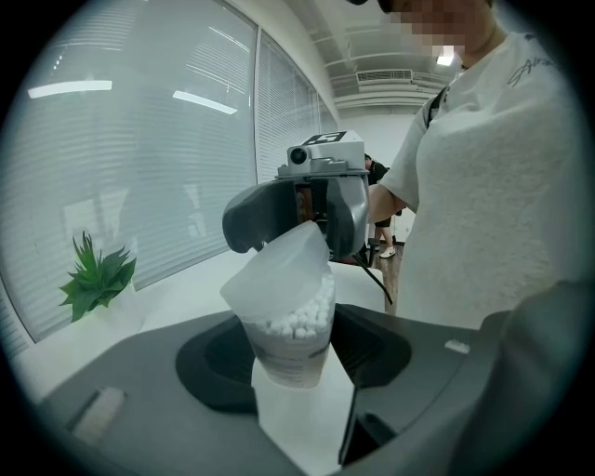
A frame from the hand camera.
estimated depth of the surface at (350, 293)	30 centimeters.
nearer the camera, the surface at (176, 249) or the surface at (324, 138)	The surface at (324, 138).
the surface at (218, 278) range from camera	37 centimeters.
depth of the surface at (403, 232)	236 centimeters.
distance camera to the surface at (258, 171)	69 centimeters.
the surface at (218, 278) distance from the surface at (258, 171)	57 centimeters.
depth at the surface at (171, 297)	27 centimeters.
